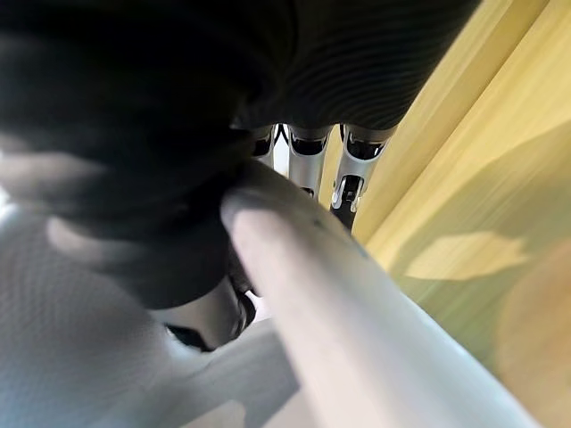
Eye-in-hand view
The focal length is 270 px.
The spot at pixel (85,329) sits deeper in the scene than the spot at pixel (88,69), by 0.053 m.
The range from the camera to the spot at pixel (482,173) is 0.098 m.
The spot at pixel (277,213) lies at roughly 0.065 m from the camera.
As the crow flies, the spot at pixel (240,226) to the spot at pixel (85,329) is 0.068 m.
